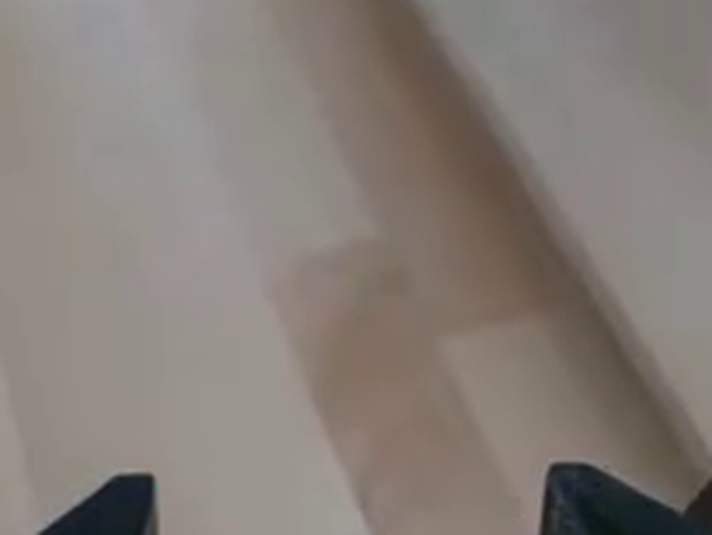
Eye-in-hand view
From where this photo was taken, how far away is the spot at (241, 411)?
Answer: Approx. 36.3 centimeters
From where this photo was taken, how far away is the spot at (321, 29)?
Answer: Approx. 46.8 centimeters
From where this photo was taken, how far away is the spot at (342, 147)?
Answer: Approx. 43.1 centimeters
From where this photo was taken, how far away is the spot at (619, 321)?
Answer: Approx. 34.7 centimeters
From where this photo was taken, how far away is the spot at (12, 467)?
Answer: Approx. 34.5 centimeters
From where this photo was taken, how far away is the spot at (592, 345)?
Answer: Approx. 38.7 centimeters
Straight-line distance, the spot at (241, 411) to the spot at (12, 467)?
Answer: Approx. 7.5 centimeters
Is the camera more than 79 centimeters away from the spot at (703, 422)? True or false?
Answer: False
